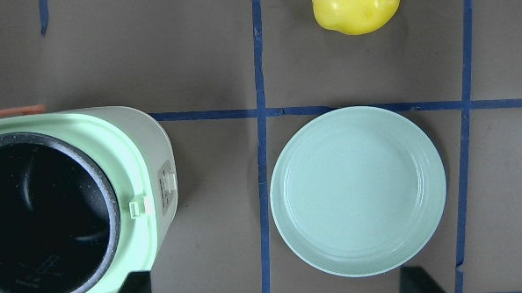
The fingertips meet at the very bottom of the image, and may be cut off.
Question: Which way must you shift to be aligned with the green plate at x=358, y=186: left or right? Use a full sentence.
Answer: In the photo, the green plate at x=358, y=186 is found to the right of the gripper.

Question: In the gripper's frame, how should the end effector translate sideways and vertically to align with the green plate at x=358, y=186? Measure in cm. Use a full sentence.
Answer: The alignment correction needed for the green plate at x=358, y=186 in the gripper's frame is 12.5 cm to the right and 3.9 cm down.

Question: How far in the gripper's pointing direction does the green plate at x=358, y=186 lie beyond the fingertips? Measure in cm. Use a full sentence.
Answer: The remaining forward travel before the fingers are even with the green plate at x=358, y=186 is 32.1 cm.

